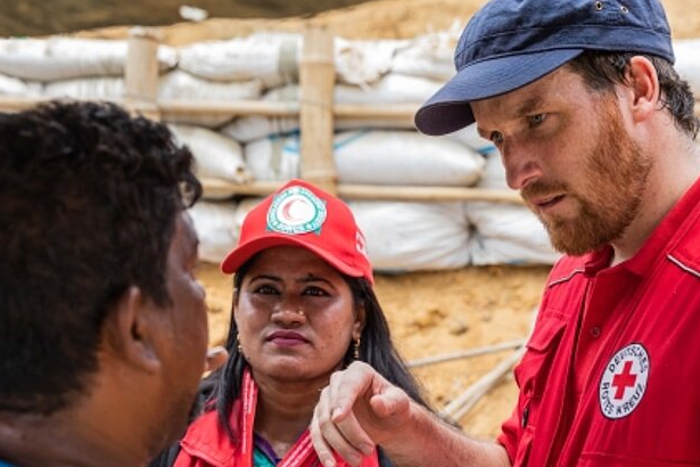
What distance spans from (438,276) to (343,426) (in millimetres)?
4549

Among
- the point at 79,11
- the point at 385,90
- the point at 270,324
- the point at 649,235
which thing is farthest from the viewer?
the point at 385,90

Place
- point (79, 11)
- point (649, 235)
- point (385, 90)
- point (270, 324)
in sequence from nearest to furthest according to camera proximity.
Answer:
point (79, 11)
point (649, 235)
point (270, 324)
point (385, 90)

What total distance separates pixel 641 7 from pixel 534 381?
27.1 inches

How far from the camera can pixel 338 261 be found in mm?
2860

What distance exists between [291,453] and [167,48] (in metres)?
4.64

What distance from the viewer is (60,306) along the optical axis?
3.99 feet

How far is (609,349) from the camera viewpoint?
1991 millimetres

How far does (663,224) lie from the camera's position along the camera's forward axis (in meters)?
1.99

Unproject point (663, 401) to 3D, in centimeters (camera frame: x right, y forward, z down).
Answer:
(47, 183, 25)

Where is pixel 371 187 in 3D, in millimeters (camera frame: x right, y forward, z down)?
(115, 6532, -243)

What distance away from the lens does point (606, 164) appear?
2.06 meters

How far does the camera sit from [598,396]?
1953mm

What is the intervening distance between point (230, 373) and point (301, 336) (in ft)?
0.70

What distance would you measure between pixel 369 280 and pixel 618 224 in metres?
1.02

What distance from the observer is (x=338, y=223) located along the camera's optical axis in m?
2.91

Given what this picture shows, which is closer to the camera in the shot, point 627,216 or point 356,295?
point 627,216

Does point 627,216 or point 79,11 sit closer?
point 79,11

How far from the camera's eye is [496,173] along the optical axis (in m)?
6.47

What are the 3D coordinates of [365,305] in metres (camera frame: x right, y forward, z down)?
(0.04, 3.01, 0.18)

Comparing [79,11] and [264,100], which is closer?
[79,11]

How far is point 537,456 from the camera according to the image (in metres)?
2.09

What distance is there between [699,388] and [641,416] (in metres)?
0.10
